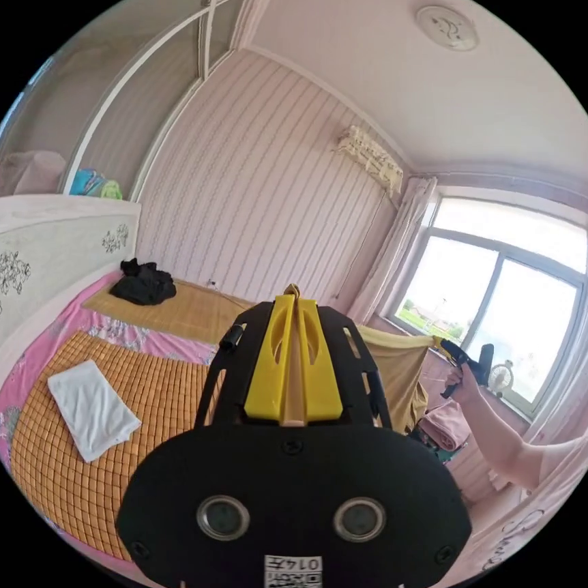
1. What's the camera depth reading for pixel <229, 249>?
around 1.72 meters
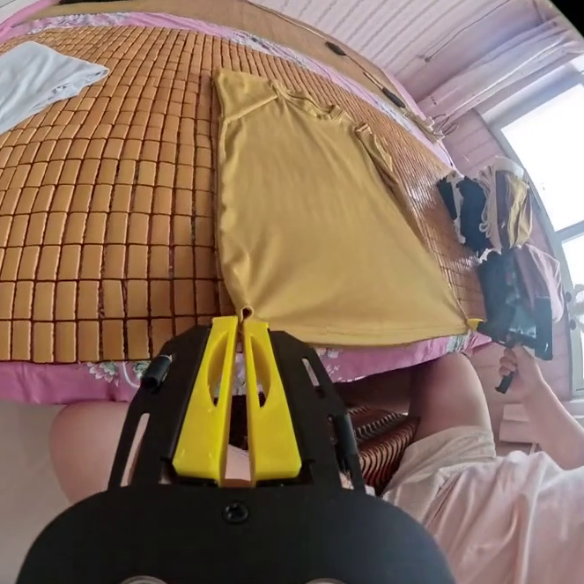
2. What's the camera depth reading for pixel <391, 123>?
around 0.86 meters
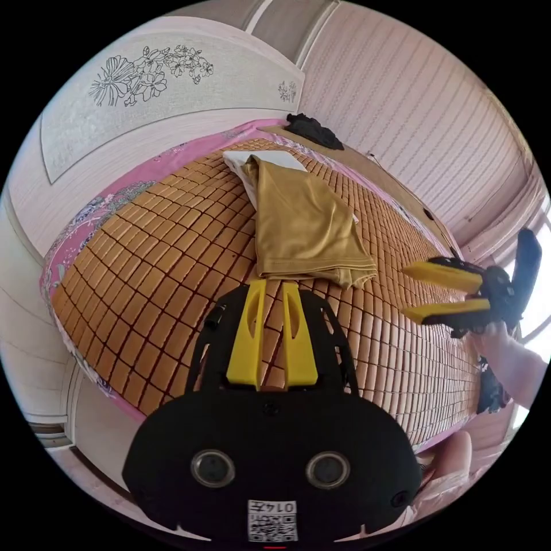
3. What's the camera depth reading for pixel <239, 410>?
around 0.04 meters
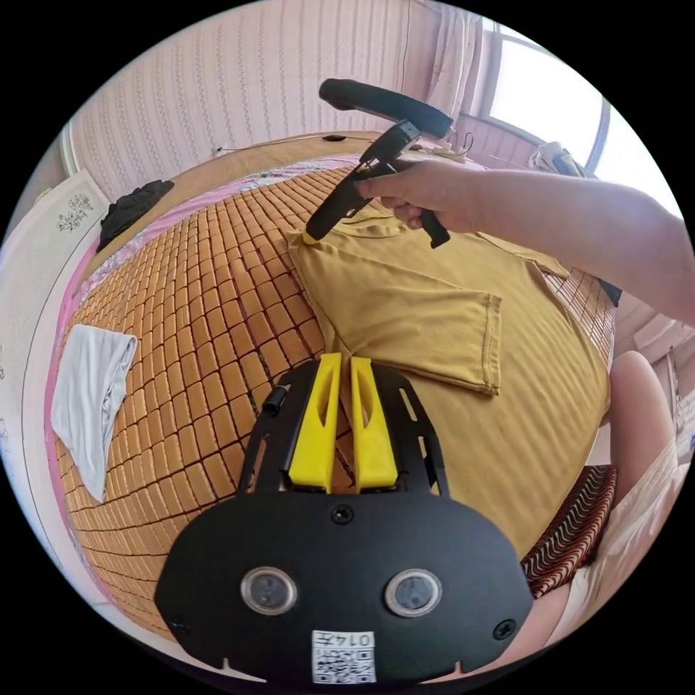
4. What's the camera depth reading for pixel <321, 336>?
around 0.21 meters
